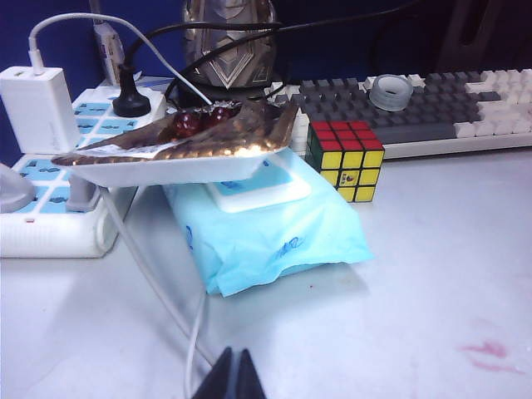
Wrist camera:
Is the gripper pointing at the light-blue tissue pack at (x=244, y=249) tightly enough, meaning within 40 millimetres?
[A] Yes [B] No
B
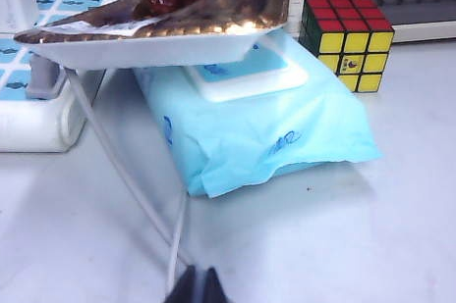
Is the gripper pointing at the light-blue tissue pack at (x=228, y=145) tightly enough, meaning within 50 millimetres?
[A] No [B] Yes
A
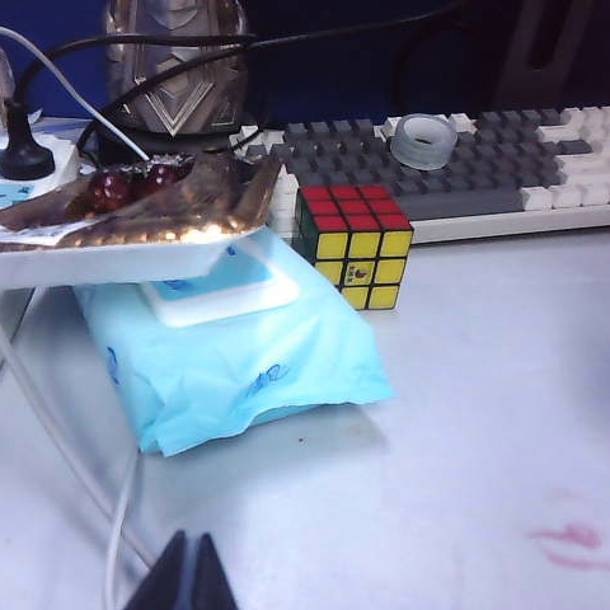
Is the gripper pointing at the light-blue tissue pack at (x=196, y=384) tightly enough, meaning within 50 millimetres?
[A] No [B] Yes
A
